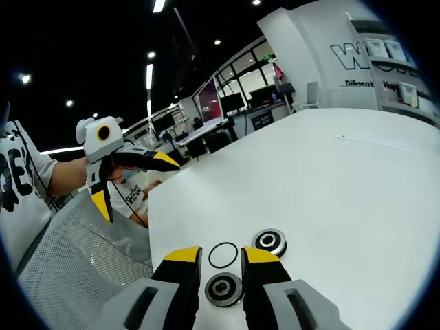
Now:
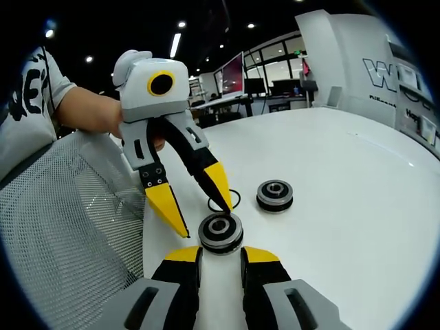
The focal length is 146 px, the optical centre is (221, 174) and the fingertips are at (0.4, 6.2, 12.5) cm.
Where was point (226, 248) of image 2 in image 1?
[231, 304]
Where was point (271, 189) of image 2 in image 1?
[264, 242]
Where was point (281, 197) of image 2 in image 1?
[275, 247]
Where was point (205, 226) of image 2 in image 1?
[209, 288]
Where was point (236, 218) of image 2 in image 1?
[236, 279]
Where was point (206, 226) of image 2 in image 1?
[211, 288]
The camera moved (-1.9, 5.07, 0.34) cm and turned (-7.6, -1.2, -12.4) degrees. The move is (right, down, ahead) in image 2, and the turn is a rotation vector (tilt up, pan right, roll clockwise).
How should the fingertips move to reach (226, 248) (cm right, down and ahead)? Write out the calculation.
Same point in image 1: (231, 304)
Lens distortion: too large to triangulate
Depth ≈ 11.7 cm
Right of the camera ≈ 0.4 cm
Down from the camera ≈ 6.5 cm
Offset = (right, down, depth) − fingertips = (0.4, 6.5, 11.7) − (0.4, 6.2, 12.5) = (0.0, 0.3, -0.8) cm
Would closing now pinch that exact spot? yes
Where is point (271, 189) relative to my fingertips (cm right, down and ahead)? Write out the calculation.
Same point in image 1: (264, 242)
Lens distortion: too large to triangulate
Depth ≈ 16.3 cm
Right of the camera ≈ 5.8 cm
Down from the camera ≈ 1.7 cm
Offset = (right, down, depth) − fingertips = (5.8, 1.7, 16.3) − (0.4, 6.2, 12.5) = (5.4, -4.5, 3.8) cm
Would closing now pinch that exact spot? no
